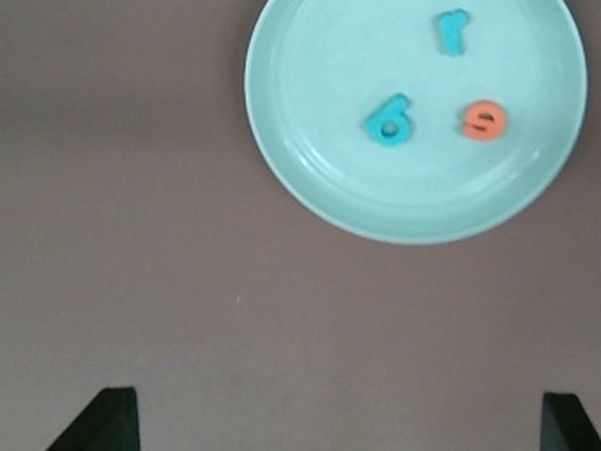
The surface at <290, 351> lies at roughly 21.2 in from the camera.
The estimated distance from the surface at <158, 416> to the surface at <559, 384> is 12.8 in.
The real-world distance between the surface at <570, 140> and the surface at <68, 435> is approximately 13.0 in.
